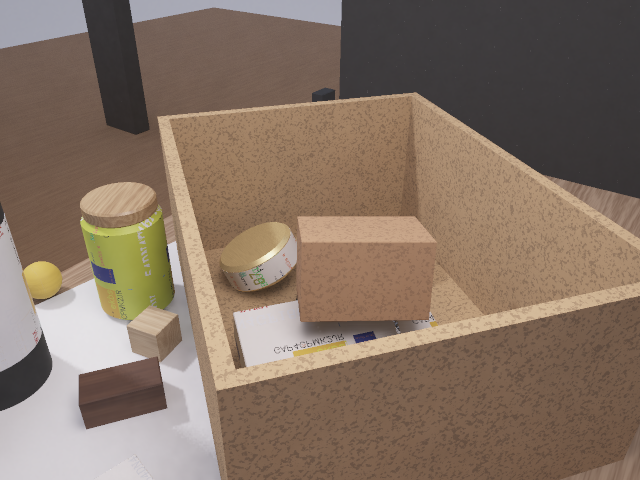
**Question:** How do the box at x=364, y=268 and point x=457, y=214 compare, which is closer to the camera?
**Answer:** The box at x=364, y=268

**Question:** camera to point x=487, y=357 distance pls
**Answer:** About 32 cm

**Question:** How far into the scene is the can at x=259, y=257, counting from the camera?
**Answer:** About 57 cm

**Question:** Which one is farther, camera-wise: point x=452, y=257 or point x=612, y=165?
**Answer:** Point x=612, y=165

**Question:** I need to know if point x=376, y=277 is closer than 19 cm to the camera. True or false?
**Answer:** False

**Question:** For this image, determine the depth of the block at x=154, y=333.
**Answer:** About 50 cm

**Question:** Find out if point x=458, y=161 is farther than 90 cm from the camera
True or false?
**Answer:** False

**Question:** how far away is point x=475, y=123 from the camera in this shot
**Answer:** About 90 cm

